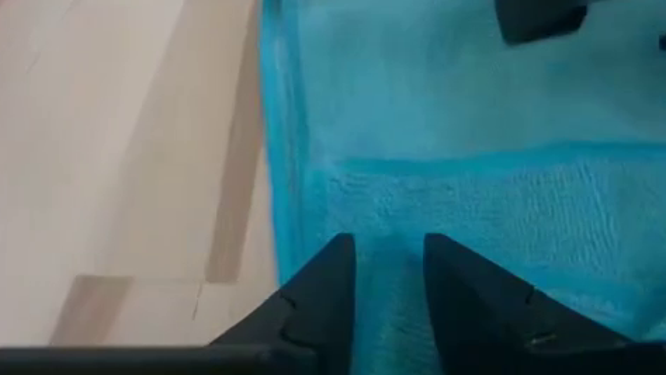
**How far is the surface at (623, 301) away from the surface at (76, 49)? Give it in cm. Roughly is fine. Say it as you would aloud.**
Nineteen centimetres

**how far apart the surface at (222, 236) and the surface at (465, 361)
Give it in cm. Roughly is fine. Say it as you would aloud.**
Seven centimetres

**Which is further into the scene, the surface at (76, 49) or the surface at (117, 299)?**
The surface at (76, 49)

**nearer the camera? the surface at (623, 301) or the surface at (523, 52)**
The surface at (623, 301)

